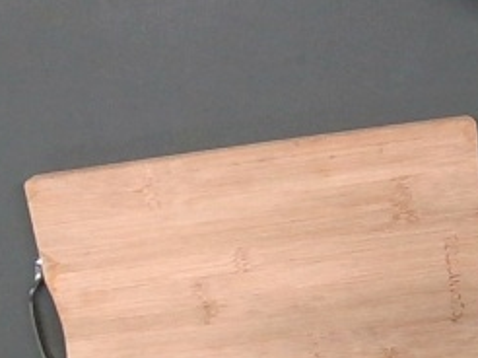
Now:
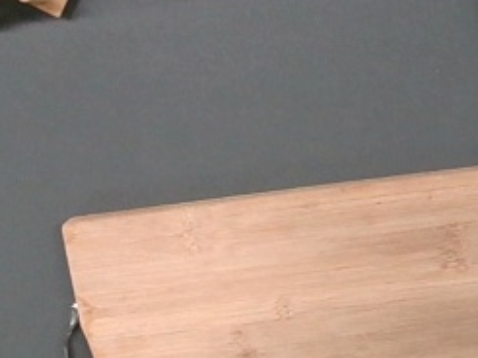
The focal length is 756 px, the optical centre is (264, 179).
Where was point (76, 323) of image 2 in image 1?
[41, 279]
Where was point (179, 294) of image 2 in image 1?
[140, 248]
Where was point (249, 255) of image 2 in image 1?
[207, 209]
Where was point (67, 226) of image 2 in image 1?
[29, 183]
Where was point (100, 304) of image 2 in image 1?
[63, 259]
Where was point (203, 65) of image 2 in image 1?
[159, 23]
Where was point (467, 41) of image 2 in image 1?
out of view
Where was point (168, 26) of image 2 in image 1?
out of view
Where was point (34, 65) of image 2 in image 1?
out of view
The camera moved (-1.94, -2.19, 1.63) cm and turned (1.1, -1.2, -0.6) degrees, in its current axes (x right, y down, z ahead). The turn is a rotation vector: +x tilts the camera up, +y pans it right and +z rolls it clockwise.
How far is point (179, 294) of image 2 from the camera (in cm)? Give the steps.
In image 1: (140, 248)
Lens distortion: small
Without the rotation = (140, 248) rotated by (-1.1, 1.2, 0.6) degrees = (155, 261)
Parallax in y = 261 − 294 = -33 px
Pixels from centre = 261 − 179 = 82 px
Depth = (focal length × move down − pixels from centre × move ahead) / parallax = (756 × (-2.19) − 82 × 1.63) / (-33) = (-1655.64 − 133.66) / (-33) = -1789.3 / (-33) = 54.2 cm
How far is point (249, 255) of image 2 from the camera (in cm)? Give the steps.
In image 1: (207, 209)
Lens distortion: small
Without the rotation = (207, 209) rotated by (-1.1, 1.2, 0.6) degrees = (222, 223)
Parallax in y = 223 − 255 = -32 px
Pixels from centre = 223 − 179 = 44 px
Depth = (focal length × move down − pixels from centre × move ahead) / parallax = (756 × (-2.19) − 44 × 1.63) / (-32) = (-1655.64 − 71.72) / (-32) = -1727.36 / (-32) = 54.0 cm
